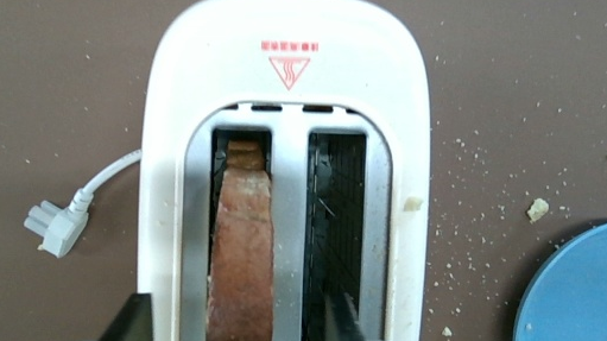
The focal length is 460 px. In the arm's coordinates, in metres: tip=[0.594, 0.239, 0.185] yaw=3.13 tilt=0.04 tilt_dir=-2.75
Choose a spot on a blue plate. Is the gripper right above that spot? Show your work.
Blue plate: at (579, 328)
Spot straight below the gripper: (238, 314)
Offset right in the image ~ 0.267 m
Offset up in the image ~ -0.111 m
Image right, in the arm's axes = (cos(yaw), sin(yaw)) = (cos(3.13), sin(3.13)) = (-1.000, 0.012)
Image up, in the arm's axes = (-sin(yaw), cos(yaw)) = (-0.012, -1.000)
Move = offset right * image right + offset up * image up = 0.267 * (-1.000, 0.012) + (-0.111) * (-0.012, -1.000) = (-0.266, 0.114) m
Goal = tip + move = (0.594, 0.239) + (-0.266, 0.114) = (0.328, 0.353) m
Length of the move = sqrt((-0.266)**2 + 0.114**2) = 0.289 m
Lined up (within 0.02 m)? 0.289 >= 0.02, so no
